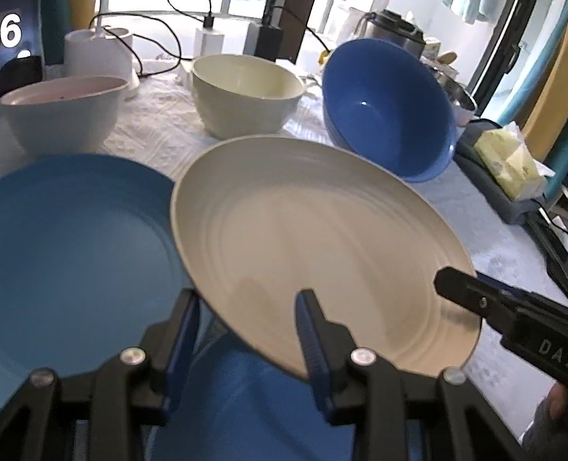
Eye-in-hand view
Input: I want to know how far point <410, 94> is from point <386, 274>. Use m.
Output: 0.252 m.
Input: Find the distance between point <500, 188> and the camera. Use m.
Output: 0.397 m.
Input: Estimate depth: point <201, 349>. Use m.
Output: 0.141 m.
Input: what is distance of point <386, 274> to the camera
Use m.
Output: 0.194 m.
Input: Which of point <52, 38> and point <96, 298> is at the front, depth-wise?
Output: Point <96, 298>.
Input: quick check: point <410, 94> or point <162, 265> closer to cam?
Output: Point <162, 265>.
